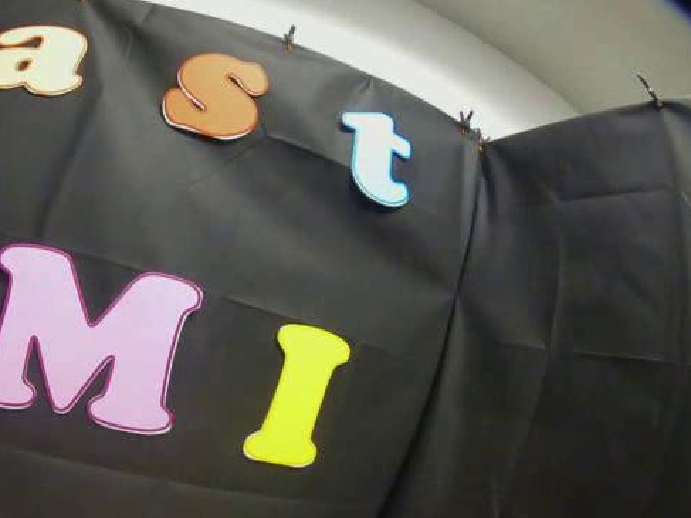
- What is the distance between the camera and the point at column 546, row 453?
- 77.0 cm.
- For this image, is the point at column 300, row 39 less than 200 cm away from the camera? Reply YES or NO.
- YES.
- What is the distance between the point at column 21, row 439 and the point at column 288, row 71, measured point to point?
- 102.3 cm.
